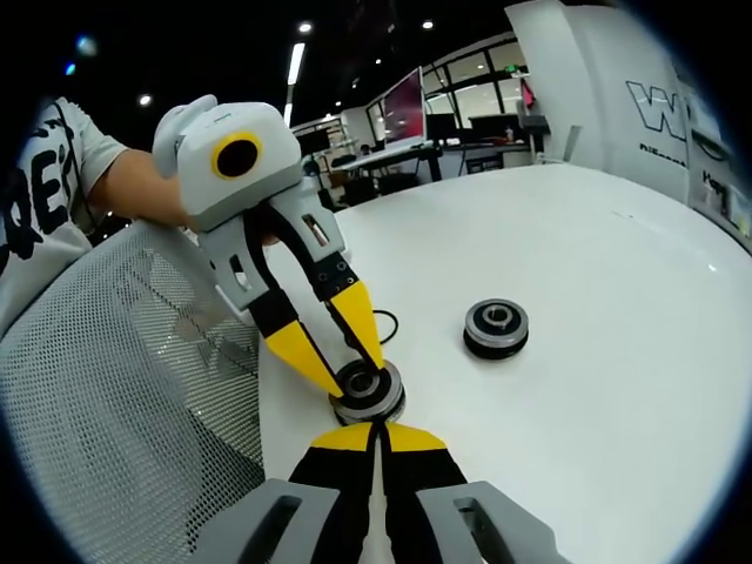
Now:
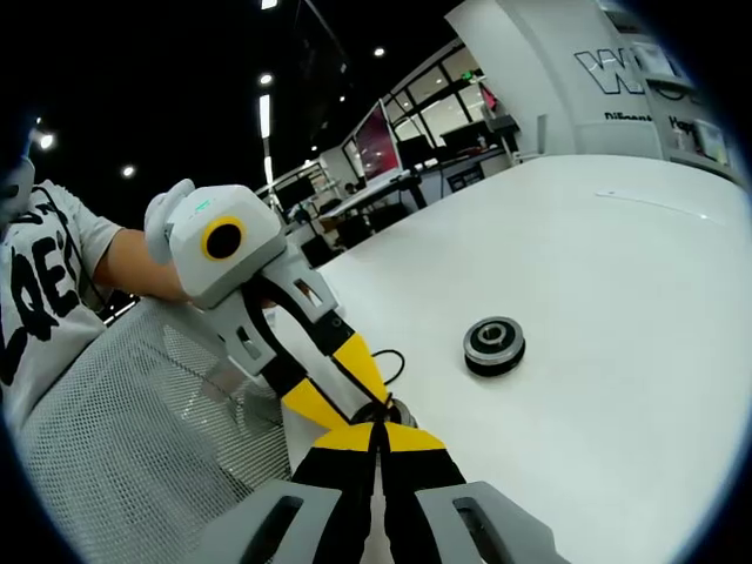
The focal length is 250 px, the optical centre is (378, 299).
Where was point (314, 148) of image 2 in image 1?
[338, 103]
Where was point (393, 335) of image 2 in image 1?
[389, 296]
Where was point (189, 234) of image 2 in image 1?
[202, 144]
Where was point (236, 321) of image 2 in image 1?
[232, 248]
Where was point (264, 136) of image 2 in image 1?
[290, 83]
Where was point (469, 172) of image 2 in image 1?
[490, 159]
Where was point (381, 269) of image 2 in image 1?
[386, 229]
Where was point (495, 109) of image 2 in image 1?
[530, 107]
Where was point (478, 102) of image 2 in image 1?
[515, 97]
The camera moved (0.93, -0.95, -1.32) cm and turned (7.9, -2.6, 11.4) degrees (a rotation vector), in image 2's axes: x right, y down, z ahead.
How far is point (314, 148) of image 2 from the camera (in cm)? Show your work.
Match in image 1: (338, 103)
Lens distortion: too large to triangulate
Estimated depth ≈ 421.0 cm
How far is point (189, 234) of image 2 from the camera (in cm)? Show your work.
Match in image 1: (202, 144)
Lens distortion: too large to triangulate
Estimated depth ≈ 10.5 cm
